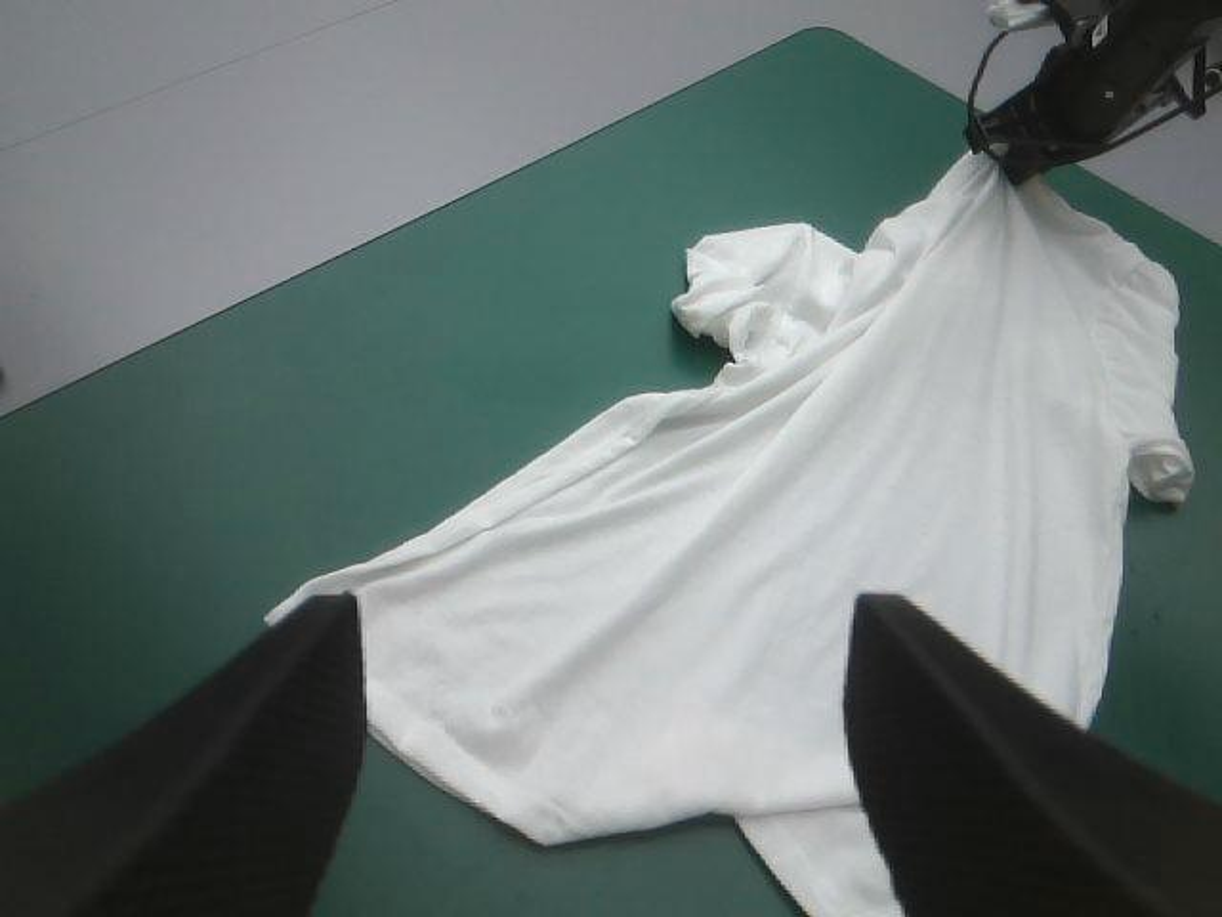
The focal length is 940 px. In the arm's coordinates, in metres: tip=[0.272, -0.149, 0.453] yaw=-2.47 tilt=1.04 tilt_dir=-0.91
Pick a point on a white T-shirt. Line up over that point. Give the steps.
White T-shirt: at (604, 650)
Where the gripper would land: below the picture
Offset right in the picture: about 0.000 m
Offset up in the picture: about 0.176 m
Picture right, in the arm's axes = (cos(yaw), sin(yaw)) = (cos(-2.47), sin(-2.47)) = (-0.783, -0.622)
Picture up, in the arm's axes = (-sin(yaw), cos(yaw)) = (0.622, -0.783)
Move = offset right * picture right + offset up * picture up = 0.000 * (-0.783, -0.622) + 0.176 * (0.622, -0.783) = (0.109, -0.138) m
Target = tip + move = (0.272, -0.149) + (0.109, -0.138) = (0.381, -0.287) m
Distance to move = sqrt(0.109^2 + (-0.138)^2) = 0.176 m
Lined up to begin with (within 0.02 m)? 0.176 >= 0.02, so no
